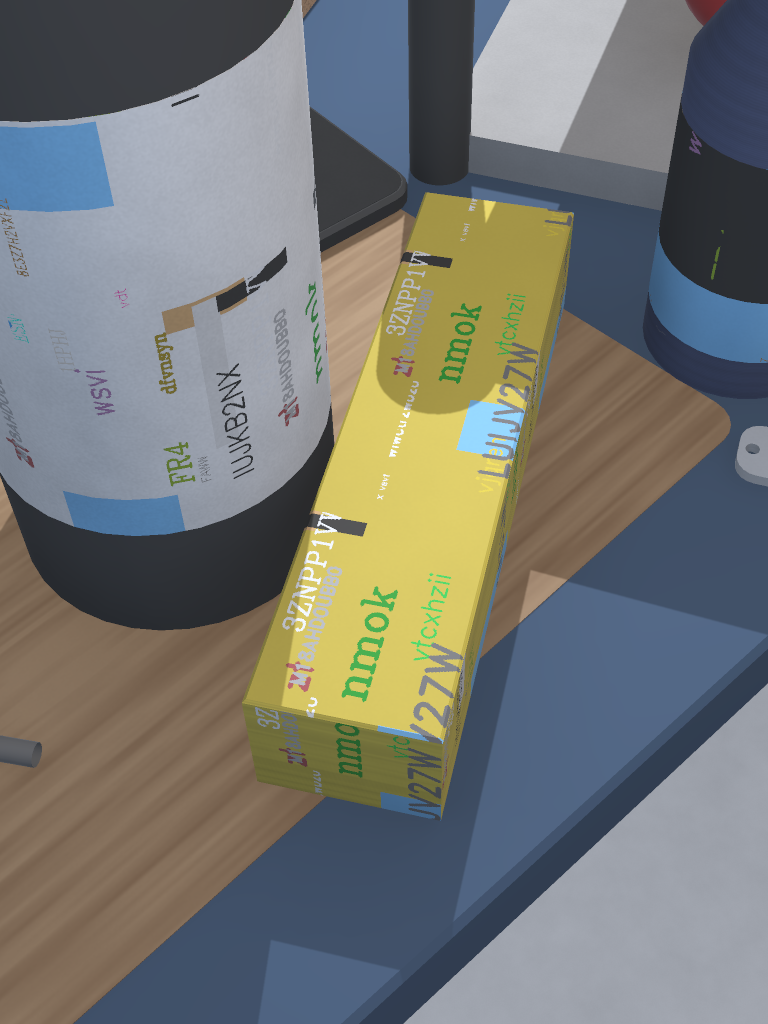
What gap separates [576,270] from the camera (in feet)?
1.44

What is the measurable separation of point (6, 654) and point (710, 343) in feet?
0.69

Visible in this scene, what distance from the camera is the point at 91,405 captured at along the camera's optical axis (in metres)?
0.29

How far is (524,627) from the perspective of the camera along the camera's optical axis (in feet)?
1.15

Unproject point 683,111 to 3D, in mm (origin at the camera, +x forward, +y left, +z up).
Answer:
(354, -78, 104)

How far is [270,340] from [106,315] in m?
0.04

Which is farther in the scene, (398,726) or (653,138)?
(653,138)

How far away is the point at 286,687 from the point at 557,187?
0.24 m

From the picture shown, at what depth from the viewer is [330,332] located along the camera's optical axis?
422 mm

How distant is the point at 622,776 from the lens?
0.33 metres

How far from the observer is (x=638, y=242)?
0.45 metres

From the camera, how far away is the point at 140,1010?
0.29m

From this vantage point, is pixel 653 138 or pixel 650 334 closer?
pixel 650 334

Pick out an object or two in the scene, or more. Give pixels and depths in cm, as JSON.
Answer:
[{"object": "box", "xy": [413, 515], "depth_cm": 32.7}]

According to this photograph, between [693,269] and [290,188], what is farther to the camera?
[693,269]

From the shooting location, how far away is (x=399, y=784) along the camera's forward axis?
0.31 m

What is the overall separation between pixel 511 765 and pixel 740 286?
0.476 feet

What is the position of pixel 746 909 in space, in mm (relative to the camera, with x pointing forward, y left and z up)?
(1153, -308, -338)
